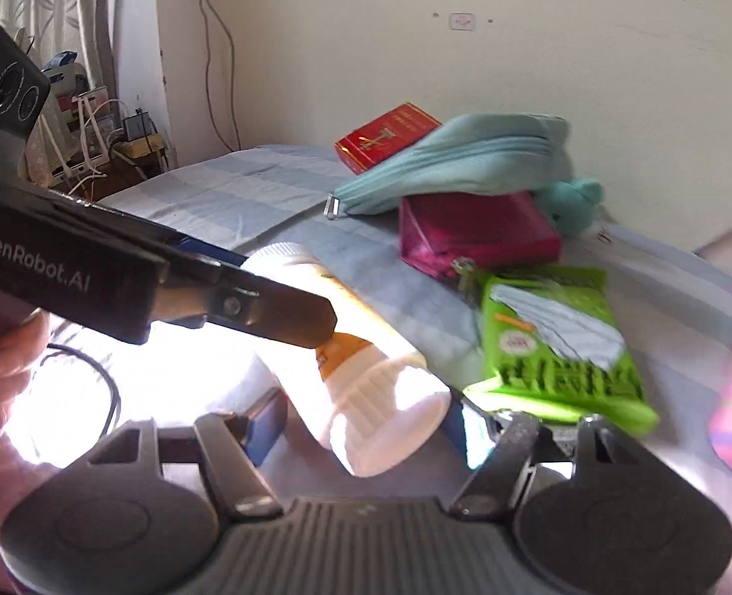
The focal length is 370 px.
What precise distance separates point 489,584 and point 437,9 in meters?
0.538

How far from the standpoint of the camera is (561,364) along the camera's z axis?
149 millimetres

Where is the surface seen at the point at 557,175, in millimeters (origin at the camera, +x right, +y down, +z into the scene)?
(101, -65, 173)

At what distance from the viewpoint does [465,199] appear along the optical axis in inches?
9.72

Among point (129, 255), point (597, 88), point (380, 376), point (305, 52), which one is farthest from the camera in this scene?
point (305, 52)

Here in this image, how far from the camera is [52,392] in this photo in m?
0.169

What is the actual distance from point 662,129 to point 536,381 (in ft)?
1.177

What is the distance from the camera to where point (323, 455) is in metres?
0.147

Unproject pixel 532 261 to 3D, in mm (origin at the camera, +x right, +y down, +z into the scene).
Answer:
(108, -24, 226)

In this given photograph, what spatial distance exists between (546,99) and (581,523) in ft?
1.473

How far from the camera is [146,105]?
2.292 ft

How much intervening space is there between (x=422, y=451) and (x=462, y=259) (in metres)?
0.116

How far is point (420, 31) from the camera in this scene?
40.8 centimetres

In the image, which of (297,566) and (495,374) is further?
(495,374)

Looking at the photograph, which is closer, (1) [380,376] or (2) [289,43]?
(1) [380,376]

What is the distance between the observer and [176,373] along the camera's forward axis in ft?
0.614

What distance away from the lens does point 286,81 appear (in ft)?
1.965

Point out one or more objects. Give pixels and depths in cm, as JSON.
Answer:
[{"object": "teal plush toy", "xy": [573, 202], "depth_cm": 27.4}]
